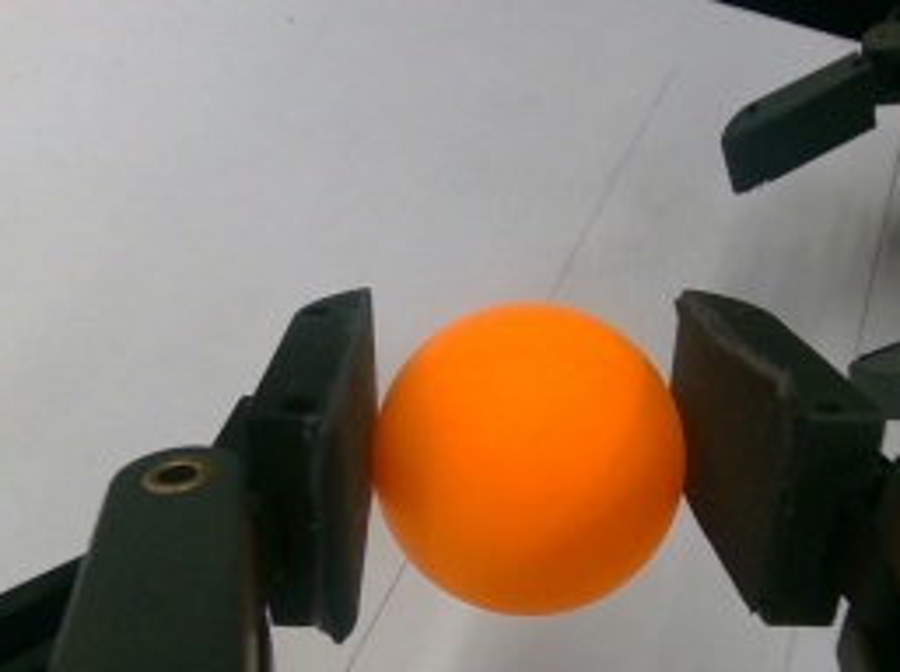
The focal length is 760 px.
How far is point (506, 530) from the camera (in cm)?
9.8
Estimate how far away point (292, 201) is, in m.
0.250
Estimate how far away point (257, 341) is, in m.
0.216
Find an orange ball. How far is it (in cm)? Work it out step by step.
Location: (530, 453)
Endpoints: (376, 460), (684, 460)
Span in pixels = 684 − 376 = 308 px
True span ≈ 4.3 cm
Distance from the camera = focal length × true span / span in pixels = 760 × 4.3 / 308 = 10.6 cm
